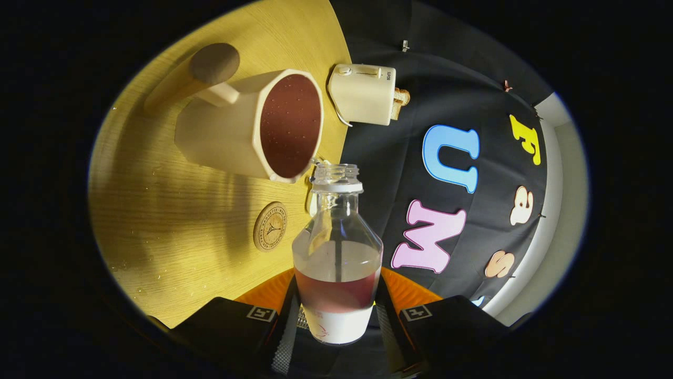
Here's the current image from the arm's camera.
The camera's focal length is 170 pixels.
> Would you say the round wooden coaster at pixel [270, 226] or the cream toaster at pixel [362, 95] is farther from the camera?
the cream toaster
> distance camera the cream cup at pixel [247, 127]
6.0 centimetres
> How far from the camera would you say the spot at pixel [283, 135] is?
13.2 centimetres
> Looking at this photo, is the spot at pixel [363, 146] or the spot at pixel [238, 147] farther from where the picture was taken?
the spot at pixel [363, 146]
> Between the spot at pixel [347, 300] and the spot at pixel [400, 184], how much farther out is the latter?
58.4 centimetres
